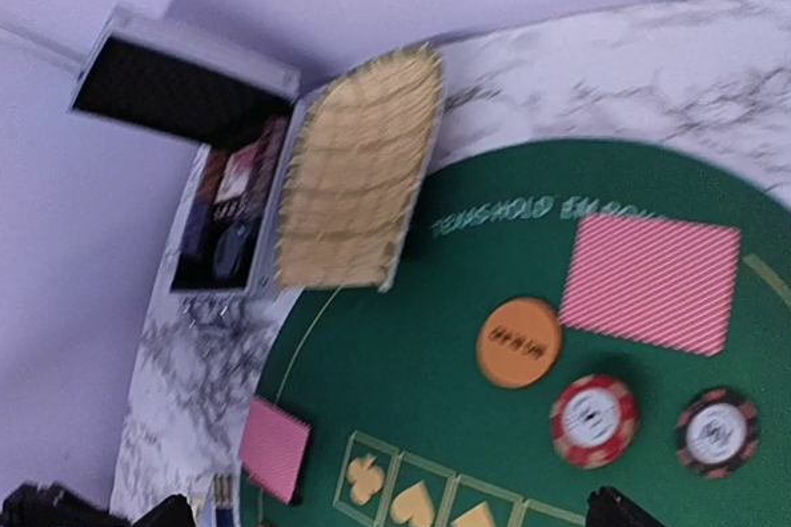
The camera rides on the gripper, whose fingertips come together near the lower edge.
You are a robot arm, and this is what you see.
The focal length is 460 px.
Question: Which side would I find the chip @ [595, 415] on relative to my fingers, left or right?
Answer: Right, judging by the image.

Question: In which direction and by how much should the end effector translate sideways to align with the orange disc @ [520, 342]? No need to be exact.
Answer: 7 cm right, roughly.

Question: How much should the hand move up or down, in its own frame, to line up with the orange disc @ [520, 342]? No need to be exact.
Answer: It's 4 cm down in the gripper's frame.

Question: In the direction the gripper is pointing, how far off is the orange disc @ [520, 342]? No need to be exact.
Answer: Looks like 15 cm.

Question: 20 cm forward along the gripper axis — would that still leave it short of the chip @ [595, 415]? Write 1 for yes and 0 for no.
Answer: 0

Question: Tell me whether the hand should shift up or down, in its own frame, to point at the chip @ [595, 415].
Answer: You'd move down.

